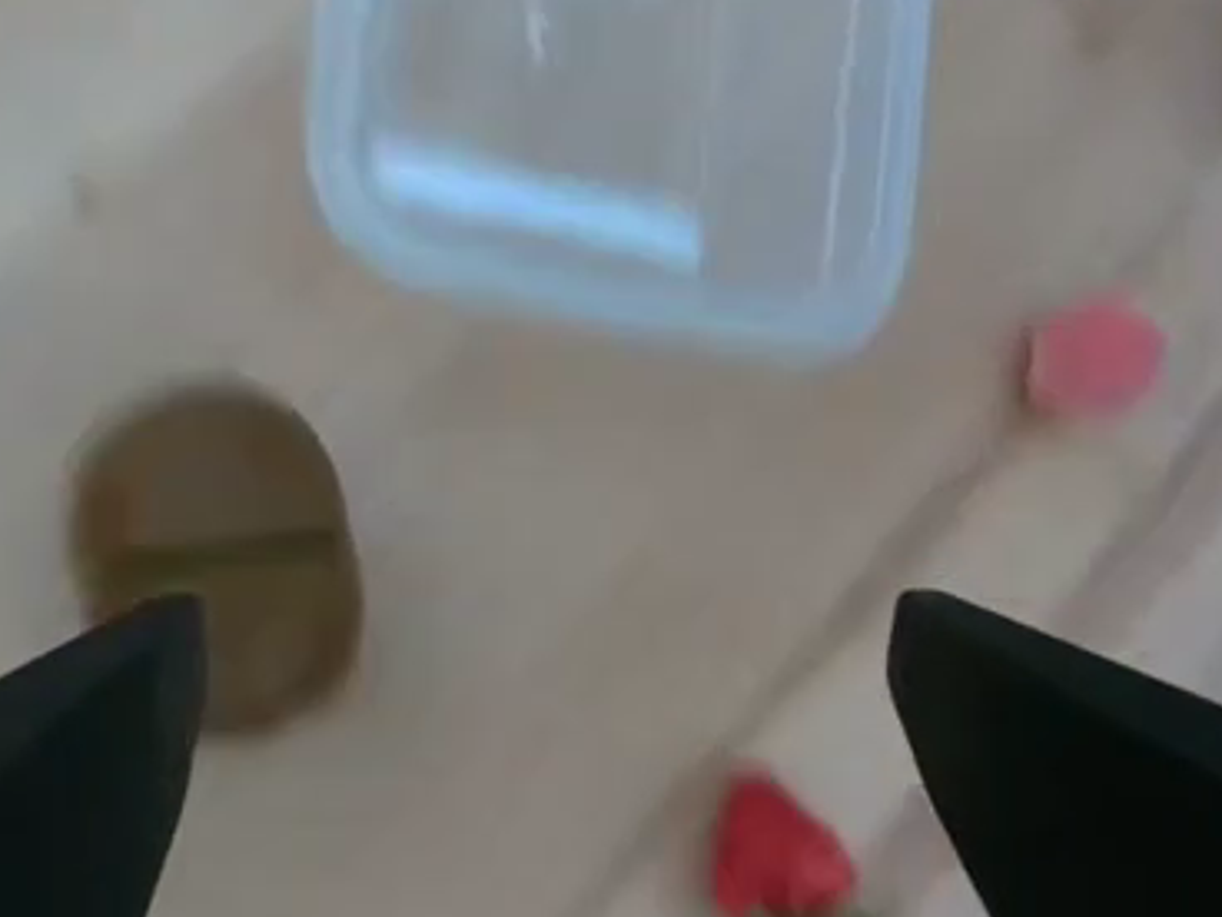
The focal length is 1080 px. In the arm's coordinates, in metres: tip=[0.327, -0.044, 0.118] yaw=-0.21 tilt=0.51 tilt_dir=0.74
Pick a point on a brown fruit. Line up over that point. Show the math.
Brown fruit: pixel (214, 549)
Going straight down, the gripper lands at: (363, 594)
Error right in the picture: about -0.027 m
Error up in the picture: about 0.008 m
Picture right, in the arm's axes = (cos(yaw), sin(yaw)) = (cos(-0.21), sin(-0.21)) = (0.978, -0.208)
Picture up, in the arm's axes = (-sin(yaw), cos(yaw)) = (0.208, 0.978)
Move = error right * picture right + error up * picture up = -0.027 * (0.978, -0.208) + 0.008 * (0.208, 0.978) = (-0.025, 0.013) m
Target = tip + move = (0.327, -0.044) + (-0.025, 0.013) = (0.302, -0.031) m
Length of the move = sqrt((-0.025)^2 + 0.013^2) = 0.028 m
Lined up before the move (within 0.02 m)? 0.028 >= 0.02, so no
